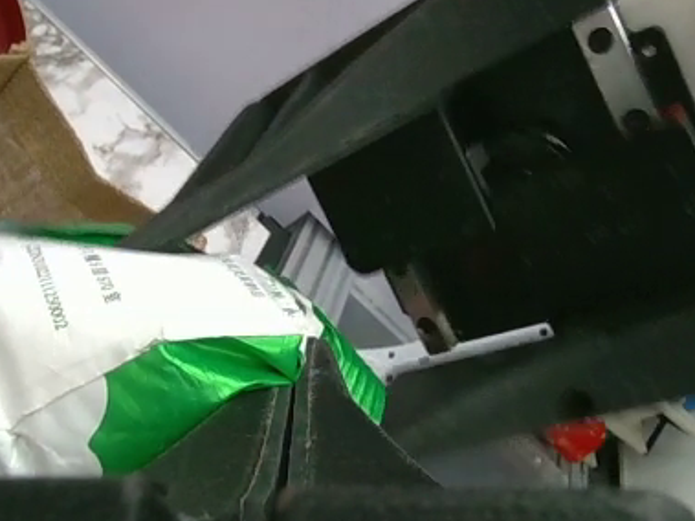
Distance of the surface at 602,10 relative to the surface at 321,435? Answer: 101 millimetres
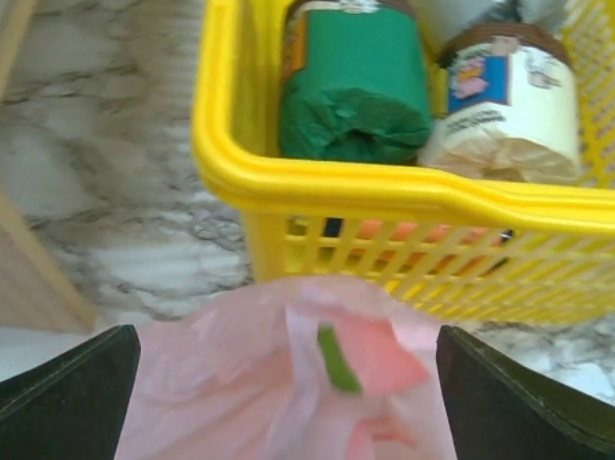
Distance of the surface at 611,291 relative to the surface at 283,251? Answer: 208 millimetres
